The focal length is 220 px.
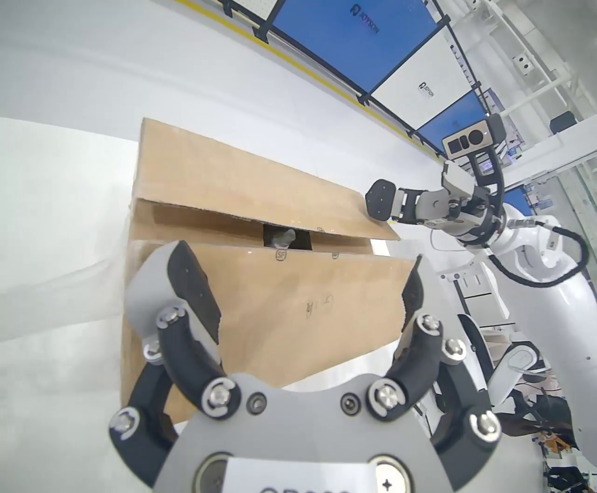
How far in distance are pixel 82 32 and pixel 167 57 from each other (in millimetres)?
381

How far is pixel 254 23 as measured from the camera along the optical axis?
174.7 cm

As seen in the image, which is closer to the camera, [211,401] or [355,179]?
[211,401]

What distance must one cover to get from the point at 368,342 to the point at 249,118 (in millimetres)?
1520

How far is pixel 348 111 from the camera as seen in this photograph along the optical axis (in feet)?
8.058

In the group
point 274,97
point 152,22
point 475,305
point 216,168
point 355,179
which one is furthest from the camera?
point 475,305

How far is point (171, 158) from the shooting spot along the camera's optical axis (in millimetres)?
171

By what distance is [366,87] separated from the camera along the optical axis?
2.615 meters

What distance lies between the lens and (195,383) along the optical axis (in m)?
0.067

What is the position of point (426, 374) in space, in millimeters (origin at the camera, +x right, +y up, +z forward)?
(40, -42, 71)

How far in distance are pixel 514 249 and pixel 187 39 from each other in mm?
1908

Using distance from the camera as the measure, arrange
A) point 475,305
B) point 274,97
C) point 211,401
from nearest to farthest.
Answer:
point 211,401, point 274,97, point 475,305

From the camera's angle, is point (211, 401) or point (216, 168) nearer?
point (211, 401)

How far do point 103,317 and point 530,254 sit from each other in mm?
550

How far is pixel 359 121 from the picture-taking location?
2546mm

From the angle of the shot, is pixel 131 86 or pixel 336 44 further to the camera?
pixel 336 44

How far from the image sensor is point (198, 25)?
139.0 cm

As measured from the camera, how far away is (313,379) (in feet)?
1.297

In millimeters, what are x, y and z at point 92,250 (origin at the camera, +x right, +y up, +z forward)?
(-261, -5, 260)

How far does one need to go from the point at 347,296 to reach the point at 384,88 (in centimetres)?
332.2

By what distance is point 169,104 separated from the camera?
3.488 feet

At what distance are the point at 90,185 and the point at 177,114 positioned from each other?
1.043 meters

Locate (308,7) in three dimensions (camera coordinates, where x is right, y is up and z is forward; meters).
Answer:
(0.020, 1.976, 1.713)
